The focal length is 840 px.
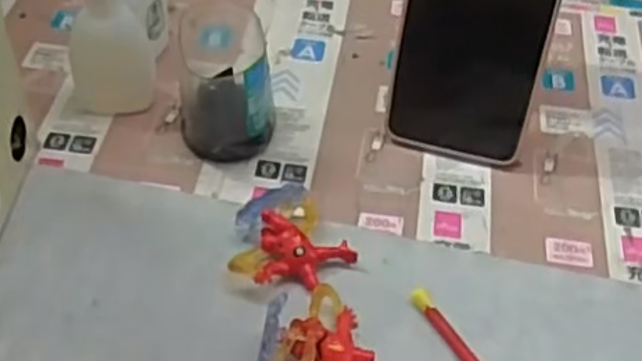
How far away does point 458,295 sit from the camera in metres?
0.402

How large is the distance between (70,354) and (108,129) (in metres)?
0.146

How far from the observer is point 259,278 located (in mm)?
394

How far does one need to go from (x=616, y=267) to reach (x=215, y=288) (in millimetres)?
198

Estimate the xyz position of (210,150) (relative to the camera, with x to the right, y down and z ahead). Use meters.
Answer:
(-0.059, -0.016, 0.450)

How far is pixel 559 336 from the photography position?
1.276 ft

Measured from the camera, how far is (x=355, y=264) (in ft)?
1.352

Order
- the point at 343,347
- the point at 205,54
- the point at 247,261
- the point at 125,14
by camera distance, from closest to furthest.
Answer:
the point at 343,347 → the point at 247,261 → the point at 125,14 → the point at 205,54

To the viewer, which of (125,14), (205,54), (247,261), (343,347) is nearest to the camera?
(343,347)

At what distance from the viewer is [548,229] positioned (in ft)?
1.427

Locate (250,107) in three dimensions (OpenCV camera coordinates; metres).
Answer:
(-0.036, -0.037, 0.429)

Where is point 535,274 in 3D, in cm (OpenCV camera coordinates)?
(10.6, 4.6, 41.5)

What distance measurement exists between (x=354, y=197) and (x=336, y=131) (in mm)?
51

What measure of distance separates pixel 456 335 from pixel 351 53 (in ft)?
0.692

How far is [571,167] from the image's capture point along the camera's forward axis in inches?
18.31

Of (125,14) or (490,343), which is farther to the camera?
(125,14)

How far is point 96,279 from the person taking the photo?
0.399 meters

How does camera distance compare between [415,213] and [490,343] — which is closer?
[490,343]

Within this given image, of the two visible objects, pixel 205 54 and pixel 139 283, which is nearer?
pixel 139 283

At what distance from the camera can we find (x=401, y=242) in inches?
16.82

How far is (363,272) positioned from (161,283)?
0.097m

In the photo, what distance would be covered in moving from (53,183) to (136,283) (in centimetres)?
8.2

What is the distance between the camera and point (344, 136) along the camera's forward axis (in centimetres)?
47.7
